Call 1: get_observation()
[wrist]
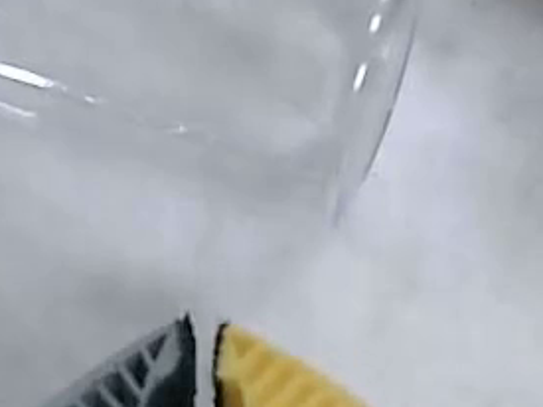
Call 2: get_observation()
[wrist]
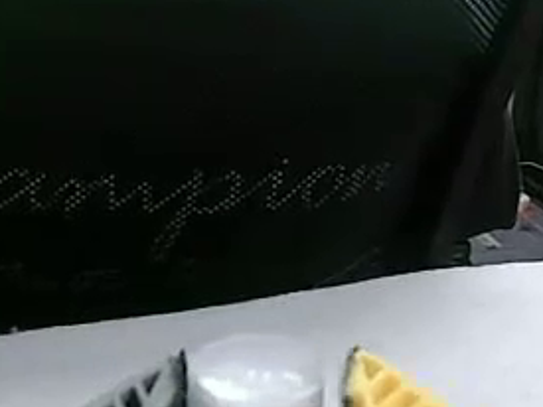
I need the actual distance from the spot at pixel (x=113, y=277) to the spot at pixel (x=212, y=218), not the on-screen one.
2.8 in
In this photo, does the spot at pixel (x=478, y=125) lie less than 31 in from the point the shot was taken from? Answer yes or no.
yes
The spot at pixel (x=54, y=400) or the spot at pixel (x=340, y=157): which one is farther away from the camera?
the spot at pixel (x=340, y=157)
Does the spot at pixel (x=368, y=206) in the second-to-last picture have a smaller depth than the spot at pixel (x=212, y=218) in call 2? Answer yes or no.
yes
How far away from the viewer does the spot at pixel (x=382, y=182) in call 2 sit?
21.2 in
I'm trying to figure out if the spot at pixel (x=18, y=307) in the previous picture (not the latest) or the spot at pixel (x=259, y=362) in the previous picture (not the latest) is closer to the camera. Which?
the spot at pixel (x=259, y=362) in the previous picture (not the latest)
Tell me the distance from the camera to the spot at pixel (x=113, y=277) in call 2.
20.7 in
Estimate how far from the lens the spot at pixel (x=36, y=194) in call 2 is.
19.3 in
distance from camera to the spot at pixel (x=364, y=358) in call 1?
6.0 in
